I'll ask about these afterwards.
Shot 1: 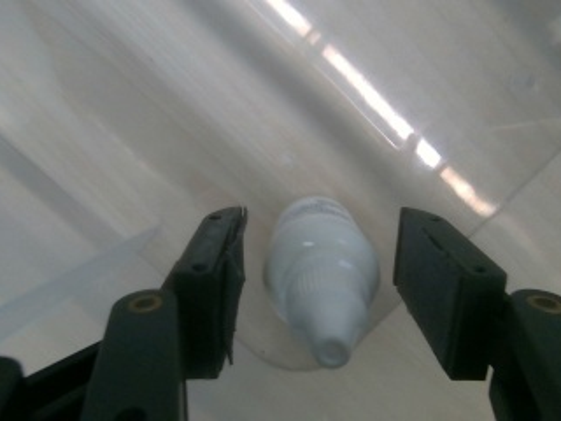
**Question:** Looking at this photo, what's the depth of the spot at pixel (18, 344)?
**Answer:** About 168 mm from the camera.

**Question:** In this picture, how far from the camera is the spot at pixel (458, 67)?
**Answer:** It's 140 mm away.

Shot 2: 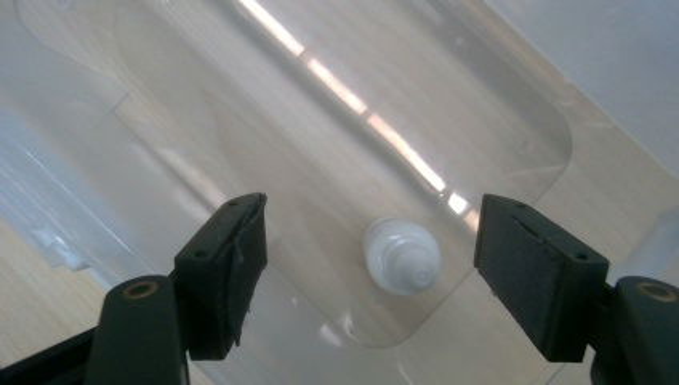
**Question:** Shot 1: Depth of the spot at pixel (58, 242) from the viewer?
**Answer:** Depth: 158 mm.

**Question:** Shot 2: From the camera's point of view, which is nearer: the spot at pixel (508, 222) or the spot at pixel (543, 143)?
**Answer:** It looks like the spot at pixel (508, 222) is nearer.

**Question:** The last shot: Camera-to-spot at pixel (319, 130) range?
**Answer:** Somewhere near 201 mm.

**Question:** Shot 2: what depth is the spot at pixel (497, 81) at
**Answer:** That's 201 mm.

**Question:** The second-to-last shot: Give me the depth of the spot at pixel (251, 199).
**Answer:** Roughly 152 mm from the viewpoint.

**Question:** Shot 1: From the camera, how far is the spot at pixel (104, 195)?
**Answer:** 154 mm.

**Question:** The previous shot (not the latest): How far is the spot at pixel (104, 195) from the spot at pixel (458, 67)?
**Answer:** They're about 146 mm apart.

